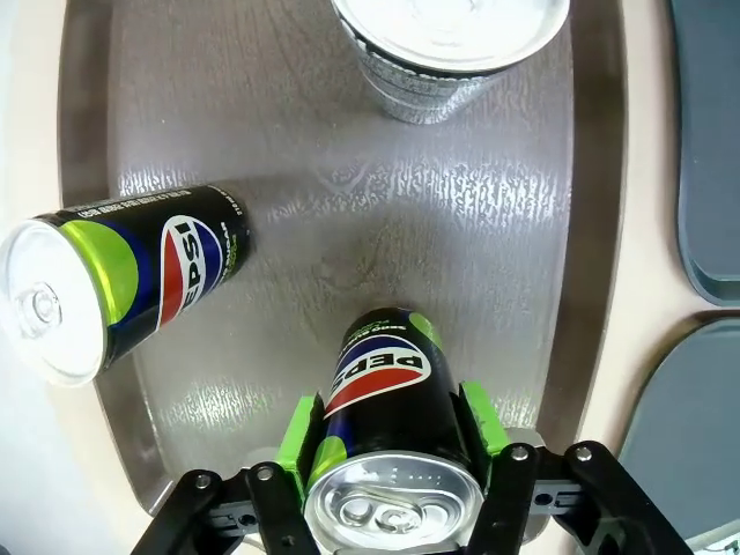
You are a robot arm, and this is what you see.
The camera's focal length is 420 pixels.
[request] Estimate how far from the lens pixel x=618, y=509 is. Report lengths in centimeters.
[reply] It's roughly 7.4 centimeters from the lens.
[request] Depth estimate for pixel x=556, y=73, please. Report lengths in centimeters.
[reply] The depth is 17.2 centimeters.
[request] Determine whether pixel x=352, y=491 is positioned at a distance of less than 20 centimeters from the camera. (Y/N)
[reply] Y
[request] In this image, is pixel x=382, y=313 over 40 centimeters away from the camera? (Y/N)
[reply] N
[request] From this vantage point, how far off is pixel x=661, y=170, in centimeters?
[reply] 18.6 centimeters from the camera.
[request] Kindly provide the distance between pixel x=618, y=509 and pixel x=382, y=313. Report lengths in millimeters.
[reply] About 142 millimeters.
